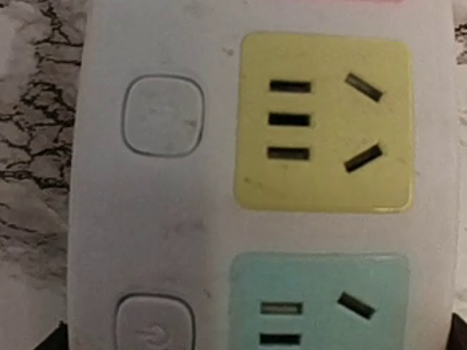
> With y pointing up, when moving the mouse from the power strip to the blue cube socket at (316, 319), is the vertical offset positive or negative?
negative
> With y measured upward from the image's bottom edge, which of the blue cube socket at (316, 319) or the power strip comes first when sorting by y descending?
the power strip
